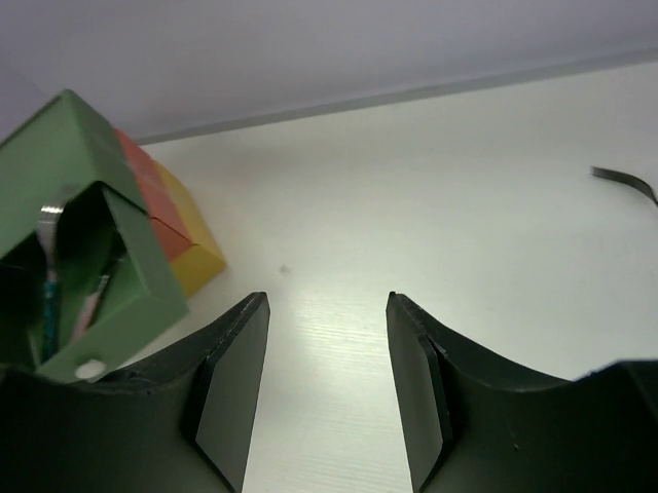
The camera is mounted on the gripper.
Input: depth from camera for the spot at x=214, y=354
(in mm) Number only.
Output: 87
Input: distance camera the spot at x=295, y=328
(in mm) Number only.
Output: 482
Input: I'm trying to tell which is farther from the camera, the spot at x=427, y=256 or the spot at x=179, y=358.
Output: spot at x=427, y=256
